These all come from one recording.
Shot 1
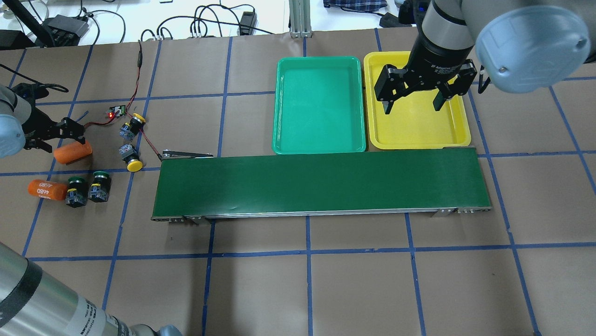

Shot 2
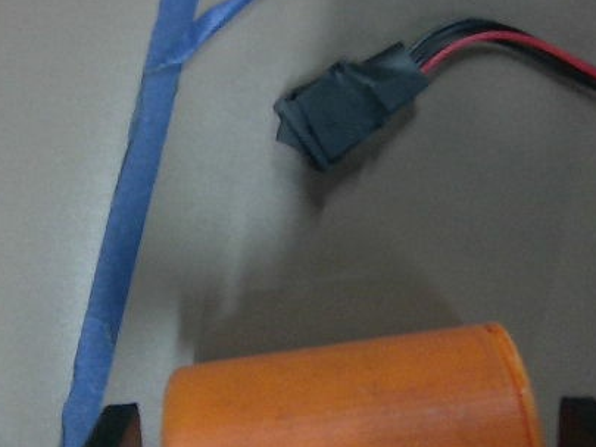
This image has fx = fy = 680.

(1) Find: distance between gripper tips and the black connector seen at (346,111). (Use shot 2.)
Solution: 3 inches.
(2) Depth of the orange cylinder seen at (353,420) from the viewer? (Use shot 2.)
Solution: 6 inches.
